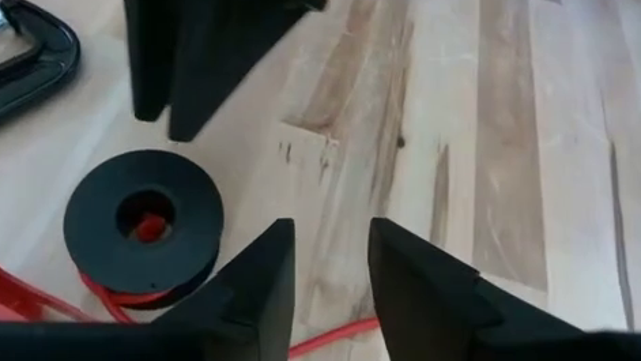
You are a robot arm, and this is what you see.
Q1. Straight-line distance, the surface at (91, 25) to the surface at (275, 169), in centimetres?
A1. 16.3 centimetres

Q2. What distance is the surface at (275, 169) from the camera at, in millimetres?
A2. 255 millimetres

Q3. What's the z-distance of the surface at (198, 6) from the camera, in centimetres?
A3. 14.7 centimetres

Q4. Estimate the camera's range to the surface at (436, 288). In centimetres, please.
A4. 7.0 centimetres

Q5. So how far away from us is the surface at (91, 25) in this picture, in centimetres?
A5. 27.9 centimetres

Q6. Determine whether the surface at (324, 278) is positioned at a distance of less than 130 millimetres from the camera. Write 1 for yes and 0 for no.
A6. 0

